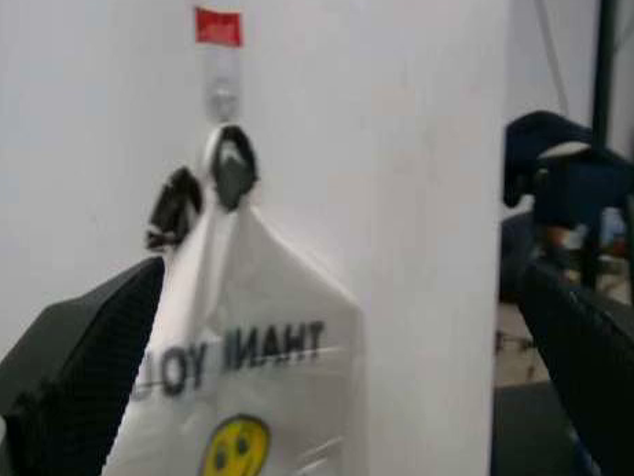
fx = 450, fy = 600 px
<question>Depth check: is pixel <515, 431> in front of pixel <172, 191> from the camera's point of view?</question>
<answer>No.</answer>
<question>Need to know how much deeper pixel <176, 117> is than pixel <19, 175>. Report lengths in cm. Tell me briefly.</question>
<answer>Around 7.7 cm deeper.</answer>
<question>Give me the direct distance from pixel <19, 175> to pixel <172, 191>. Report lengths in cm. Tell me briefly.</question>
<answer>Around 12.8 cm.</answer>
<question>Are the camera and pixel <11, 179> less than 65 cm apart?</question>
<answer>Yes.</answer>
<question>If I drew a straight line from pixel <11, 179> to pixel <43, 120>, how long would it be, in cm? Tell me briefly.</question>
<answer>Around 4.4 cm, point to point.</answer>
